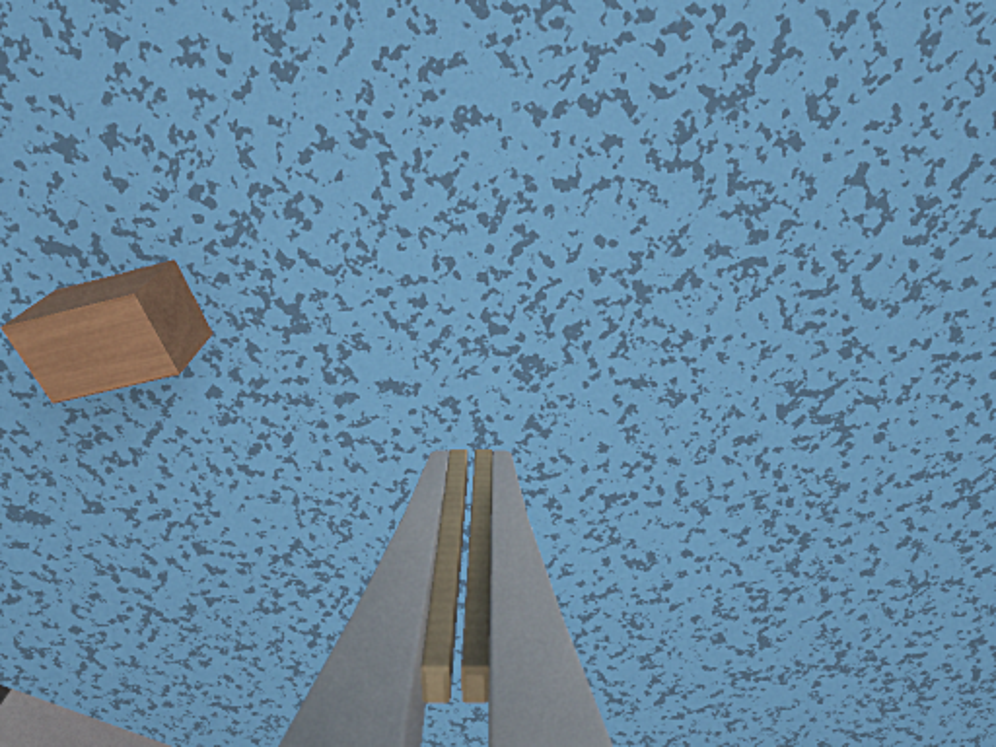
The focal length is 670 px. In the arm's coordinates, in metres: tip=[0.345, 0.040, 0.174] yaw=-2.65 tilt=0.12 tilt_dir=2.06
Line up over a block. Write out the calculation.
Block: pixel (109, 333)
Spot straight below the gripper: (484, 226)
Gap right in the image ≈ -0.096 m
Gap up in the image ≈ -0.020 m
Image right, in the arm's axes = (cos(yaw), sin(yaw)) = (cos(-2.65), sin(-2.65)) = (-0.882, -0.472)
Image up, in the arm's axes = (-sin(yaw), cos(yaw)) = (0.472, -0.882)
Move = gap right * image right + gap up * image up = -0.096 * (-0.882, -0.472) + (-0.020) * (0.472, -0.882) = (0.075, 0.063) m
Target = tip + move = (0.345, 0.040) + (0.075, 0.063) = (0.420, 0.103) m
Length of the move = sqrt(0.075^2 + 0.063^2) = 0.098 m
Lined up already (within 0.02 m)? 0.098 >= 0.02, so no
